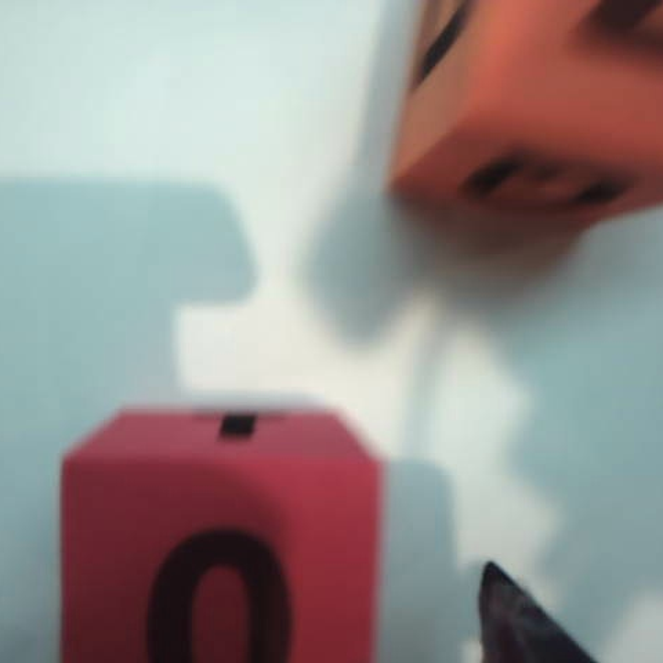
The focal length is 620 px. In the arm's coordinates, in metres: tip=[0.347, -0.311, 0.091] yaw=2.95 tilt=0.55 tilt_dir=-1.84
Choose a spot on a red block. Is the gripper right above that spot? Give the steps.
Red block: pixel (220, 532)
Spot straight below the gripper: (231, 577)
Gap right in the picture ≈ -0.002 m
Gap up in the picture ≈ 0.007 m
Picture right, in the arm's axes = (cos(yaw), sin(yaw)) = (cos(2.95), sin(2.95)) = (-0.982, 0.190)
Picture up, in the arm's axes = (-sin(yaw), cos(yaw)) = (-0.190, -0.982)
Move = gap right × picture right + gap up × picture up = -0.002 × (-0.982, 0.190) + 0.007 × (-0.190, -0.982) = (0.001, -0.007) m
New position = tip + move = (0.347, -0.311) + (0.001, -0.007) = (0.348, -0.318) m
Distance to move = √(0.001² + (-0.007)²) = 0.007 m
Lined up (within 0.02 m)? 0.007 < 0.02, so yes
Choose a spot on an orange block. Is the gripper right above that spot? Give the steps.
Orange block: pixel (554, 109)
Spot straight below the gripper: (231, 577)
Gap right in the picture ≈ 0.047 m
Gap up in the picture ≈ 0.073 m
Picture right, in the arm's axes = (cos(yaw), sin(yaw)) = (cos(2.95), sin(2.95)) = (-0.982, 0.190)
Picture up, in the arm's axes = (-sin(yaw), cos(yaw)) = (-0.190, -0.982)
Move = gap right × picture right + gap up × picture up = 0.047 × (-0.982, 0.190) + 0.073 × (-0.190, -0.982) = (-0.060, -0.063) m
New position = tip + move = (0.347, -0.311) + (-0.060, -0.063) = (0.287, -0.374) m
Distance to move = √((-0.060)² + (-0.063)²) = 0.087 m
Lined up (within 0.02 m)? 0.087 ≥ 0.02, so no
